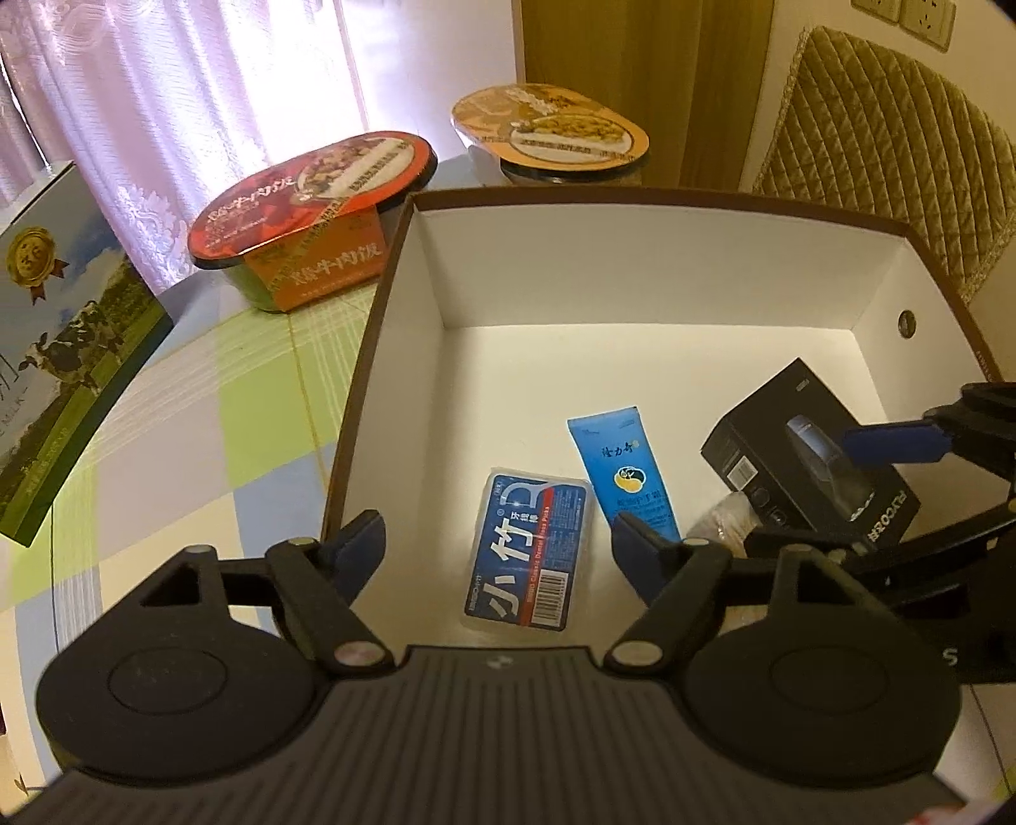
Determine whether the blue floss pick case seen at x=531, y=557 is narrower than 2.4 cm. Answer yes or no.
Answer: No.
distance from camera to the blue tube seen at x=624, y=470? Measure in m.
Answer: 0.262 m.
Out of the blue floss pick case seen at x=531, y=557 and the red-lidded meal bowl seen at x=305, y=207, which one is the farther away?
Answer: The red-lidded meal bowl.
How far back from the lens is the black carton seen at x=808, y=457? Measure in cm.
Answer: 21.7 cm.
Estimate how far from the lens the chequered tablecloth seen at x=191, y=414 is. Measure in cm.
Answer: 32.1 cm.
